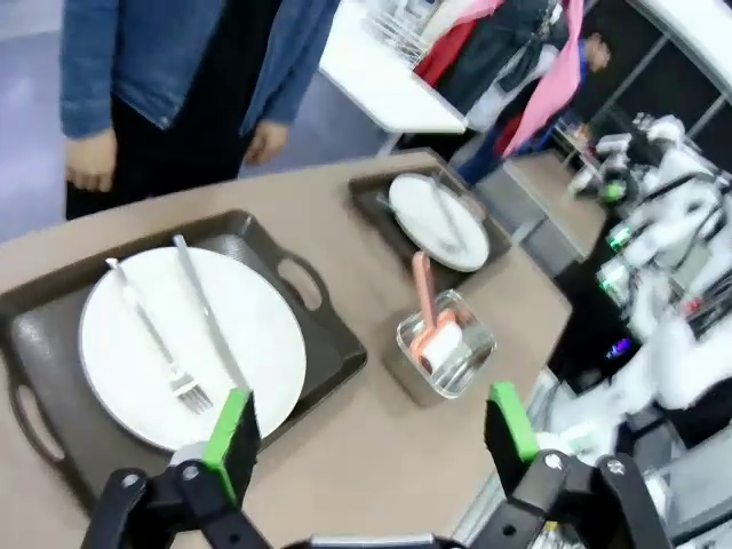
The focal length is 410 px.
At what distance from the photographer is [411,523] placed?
1.437ft

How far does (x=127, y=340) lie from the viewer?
0.385 metres

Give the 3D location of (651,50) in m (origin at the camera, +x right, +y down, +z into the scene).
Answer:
(2.913, -2.341, 3.030)

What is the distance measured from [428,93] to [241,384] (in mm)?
1454

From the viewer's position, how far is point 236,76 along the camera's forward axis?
571 millimetres

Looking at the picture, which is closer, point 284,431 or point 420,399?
point 284,431

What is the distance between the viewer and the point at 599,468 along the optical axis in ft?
0.285

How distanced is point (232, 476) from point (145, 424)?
0.306 metres

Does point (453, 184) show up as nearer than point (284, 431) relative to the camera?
No

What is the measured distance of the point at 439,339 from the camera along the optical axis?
1.961 ft

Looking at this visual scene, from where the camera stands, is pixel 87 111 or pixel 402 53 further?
pixel 402 53

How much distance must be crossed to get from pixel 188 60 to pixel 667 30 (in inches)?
169.24

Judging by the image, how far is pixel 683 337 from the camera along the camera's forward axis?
26.11 inches

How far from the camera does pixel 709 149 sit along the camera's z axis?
305.5 cm

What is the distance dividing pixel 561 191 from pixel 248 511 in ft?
7.476

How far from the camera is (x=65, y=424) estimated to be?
30.5 centimetres

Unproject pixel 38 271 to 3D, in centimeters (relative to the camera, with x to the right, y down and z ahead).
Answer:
(-37.8, -1.1, 37.5)

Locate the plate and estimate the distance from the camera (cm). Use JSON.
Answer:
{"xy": [114, 367], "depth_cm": 35.9}
